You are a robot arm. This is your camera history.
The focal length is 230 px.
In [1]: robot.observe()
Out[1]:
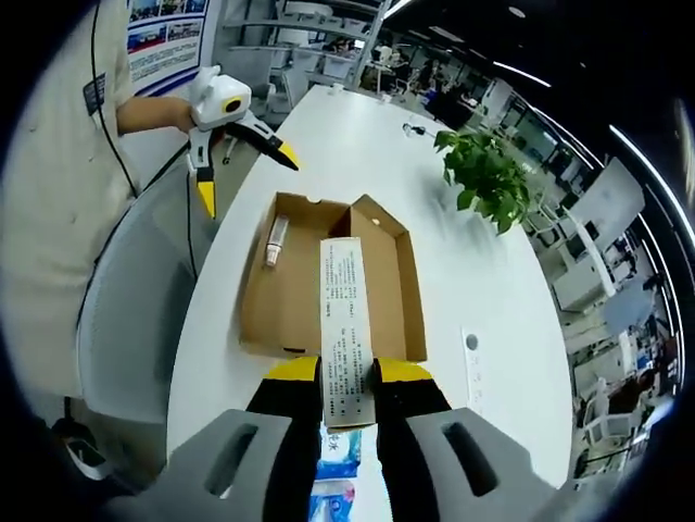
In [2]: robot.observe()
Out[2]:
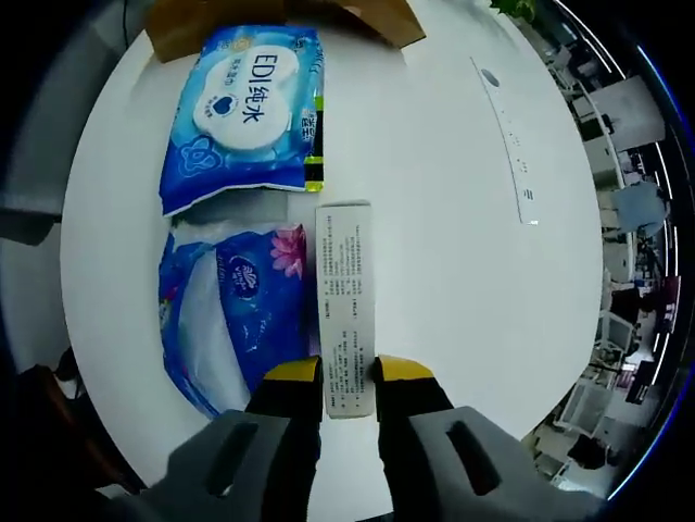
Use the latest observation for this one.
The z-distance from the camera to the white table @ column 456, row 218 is 20 centimetres.
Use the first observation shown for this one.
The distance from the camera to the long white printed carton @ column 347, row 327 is 12 centimetres.
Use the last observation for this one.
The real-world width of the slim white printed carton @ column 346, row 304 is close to 3 centimetres.
